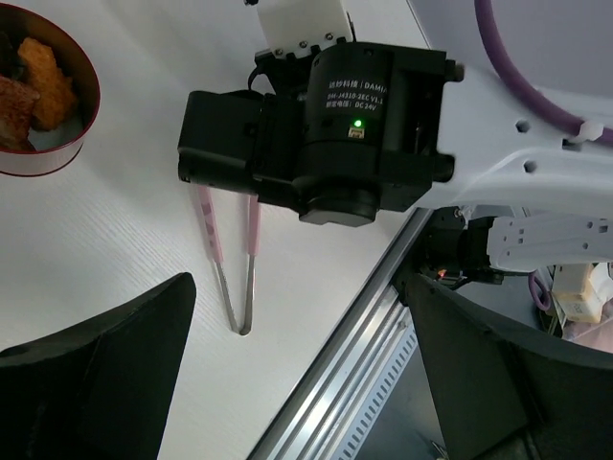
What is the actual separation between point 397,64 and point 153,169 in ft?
0.852

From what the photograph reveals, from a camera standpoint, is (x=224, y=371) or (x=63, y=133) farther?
(x=224, y=371)

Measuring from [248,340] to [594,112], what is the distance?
35.4 cm

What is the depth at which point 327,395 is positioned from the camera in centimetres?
47.5

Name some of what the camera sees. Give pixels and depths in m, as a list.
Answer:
- red lunch box [31, 165]: 0.250 m

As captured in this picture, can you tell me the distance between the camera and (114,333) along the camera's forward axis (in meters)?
0.086

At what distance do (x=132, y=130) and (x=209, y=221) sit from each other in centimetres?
10.9

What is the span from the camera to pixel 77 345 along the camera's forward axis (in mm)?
77

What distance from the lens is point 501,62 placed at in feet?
0.536

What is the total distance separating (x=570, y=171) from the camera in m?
0.163

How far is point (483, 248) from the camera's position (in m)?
0.475

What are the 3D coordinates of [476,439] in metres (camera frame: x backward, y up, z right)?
(-0.091, -0.051, 0.041)

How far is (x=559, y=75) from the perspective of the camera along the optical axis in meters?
0.600

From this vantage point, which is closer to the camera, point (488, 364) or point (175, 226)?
point (488, 364)

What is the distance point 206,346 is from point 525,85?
0.345m

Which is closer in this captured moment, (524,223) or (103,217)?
(103,217)

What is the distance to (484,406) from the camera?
0.087 meters

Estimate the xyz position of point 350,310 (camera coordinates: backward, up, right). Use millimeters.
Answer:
(-501, -102, 56)
